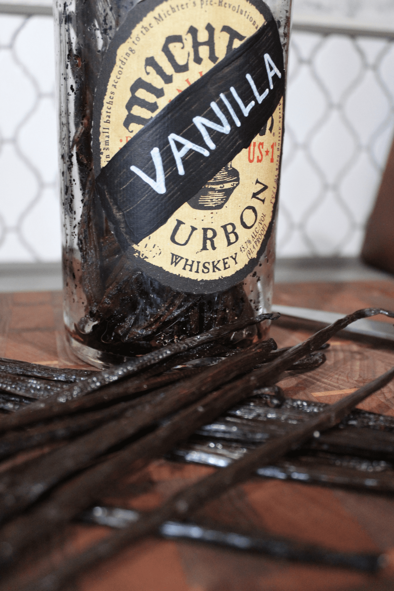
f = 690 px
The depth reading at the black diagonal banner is 27.6 centimetres.
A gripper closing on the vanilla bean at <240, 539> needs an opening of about 0.6 centimetres.
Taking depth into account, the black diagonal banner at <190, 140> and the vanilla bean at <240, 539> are 15.6 centimetres apart.
